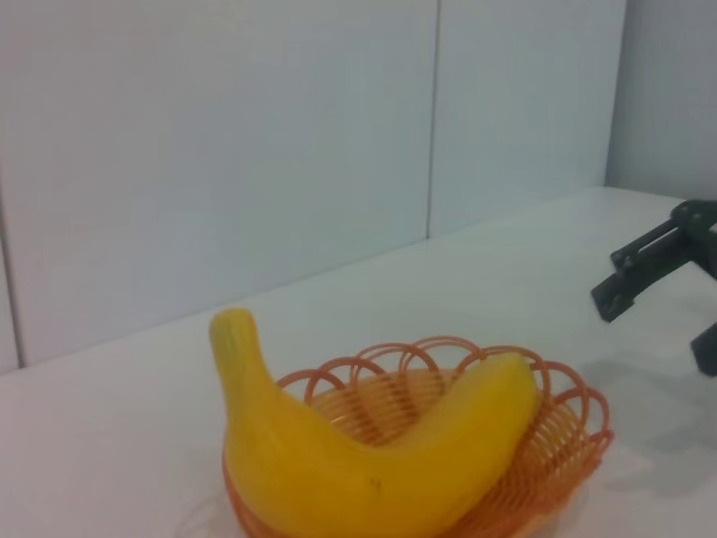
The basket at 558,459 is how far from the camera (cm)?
The depth is 33.1cm.

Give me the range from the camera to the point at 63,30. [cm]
That's 41.5cm.

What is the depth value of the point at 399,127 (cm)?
Its depth is about 64.8cm.

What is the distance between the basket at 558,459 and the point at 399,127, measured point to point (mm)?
I'd say 381mm.

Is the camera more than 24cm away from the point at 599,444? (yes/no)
yes

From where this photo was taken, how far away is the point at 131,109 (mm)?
Its depth is about 456mm.

